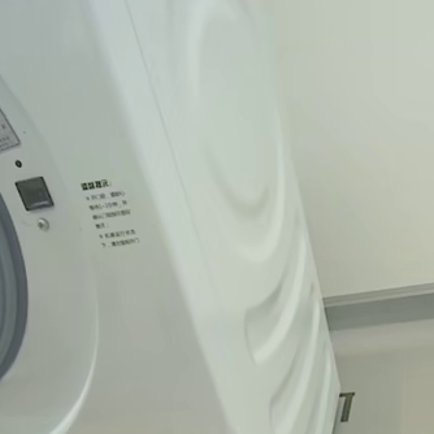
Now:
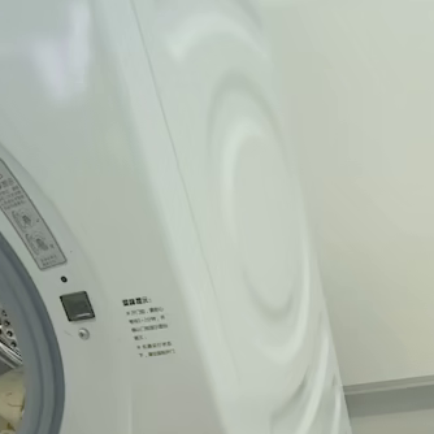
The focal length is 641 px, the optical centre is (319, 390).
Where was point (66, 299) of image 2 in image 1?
[22, 186]
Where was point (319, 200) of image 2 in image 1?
[296, 98]
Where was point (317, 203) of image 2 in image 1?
[295, 101]
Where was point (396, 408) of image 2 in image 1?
[378, 320]
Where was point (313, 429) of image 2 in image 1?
[291, 333]
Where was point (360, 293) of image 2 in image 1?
[340, 199]
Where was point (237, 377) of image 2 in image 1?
[208, 273]
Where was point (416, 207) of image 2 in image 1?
[398, 105]
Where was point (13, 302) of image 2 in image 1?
out of view
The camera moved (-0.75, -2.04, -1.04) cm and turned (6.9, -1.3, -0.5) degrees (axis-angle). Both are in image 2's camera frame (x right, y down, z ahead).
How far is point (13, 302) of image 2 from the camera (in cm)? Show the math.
In image 1: out of view, so can't triangulate
Depth ≈ 47.3 cm
